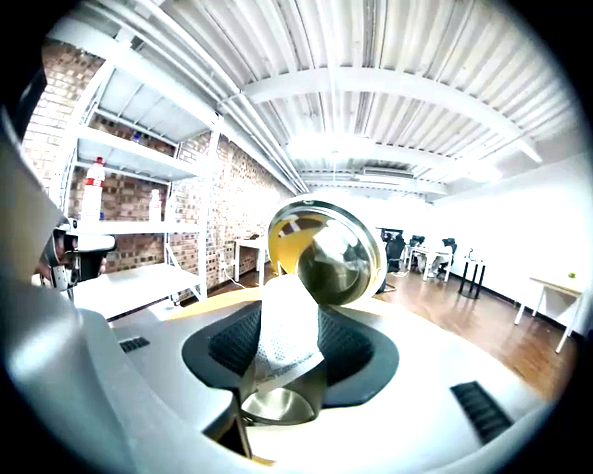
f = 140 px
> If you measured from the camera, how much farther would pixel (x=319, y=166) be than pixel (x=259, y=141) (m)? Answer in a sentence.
The front-to-back separation from pixel (x=259, y=141) back to pixel (x=319, y=166) is 1.59 m.
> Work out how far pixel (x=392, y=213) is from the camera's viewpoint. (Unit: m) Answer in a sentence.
The estimated depth of pixel (x=392, y=213) from the camera is 4.08 m.
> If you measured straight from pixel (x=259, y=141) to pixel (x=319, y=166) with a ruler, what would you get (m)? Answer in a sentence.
Pixel (x=259, y=141) and pixel (x=319, y=166) sit about 2.09 m from each other.
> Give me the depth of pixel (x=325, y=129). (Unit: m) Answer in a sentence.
The estimated depth of pixel (x=325, y=129) from the camera is 2.14 m.
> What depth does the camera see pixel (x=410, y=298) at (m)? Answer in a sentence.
The depth of pixel (x=410, y=298) is 1.90 m.
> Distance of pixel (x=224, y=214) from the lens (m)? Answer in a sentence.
From the lens, pixel (x=224, y=214) is about 1.96 m away.
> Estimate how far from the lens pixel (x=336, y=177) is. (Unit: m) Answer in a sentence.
The photo places pixel (x=336, y=177) at a depth of 3.94 m.
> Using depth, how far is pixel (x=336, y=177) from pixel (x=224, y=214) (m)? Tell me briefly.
Straight-line distance, pixel (x=336, y=177) to pixel (x=224, y=214): 3.40 m.
